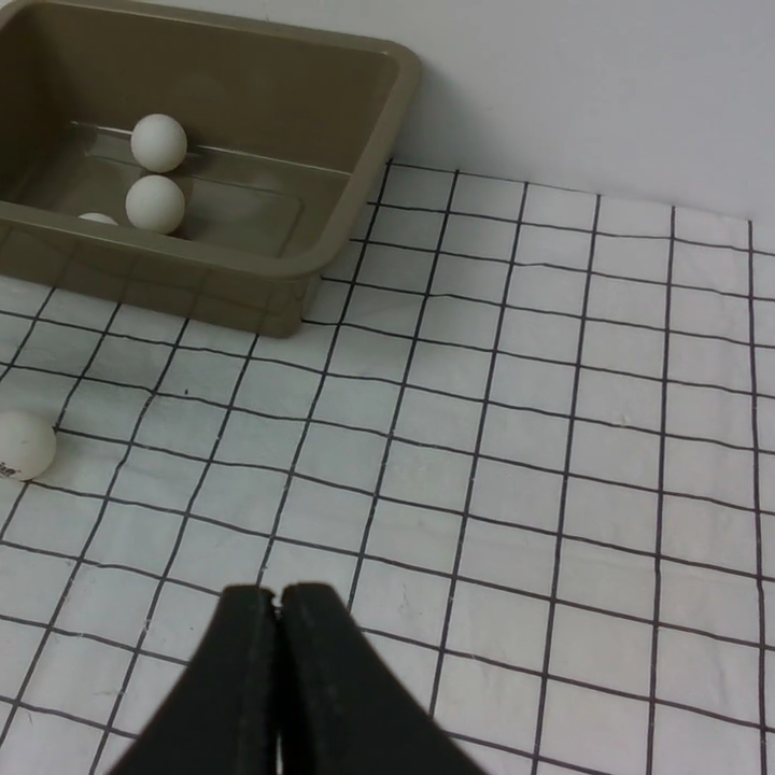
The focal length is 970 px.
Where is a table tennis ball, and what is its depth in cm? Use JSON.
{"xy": [153, 195], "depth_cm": 64.9}
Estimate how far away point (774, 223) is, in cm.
63.9
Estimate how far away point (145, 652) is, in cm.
47.9
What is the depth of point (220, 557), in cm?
51.0
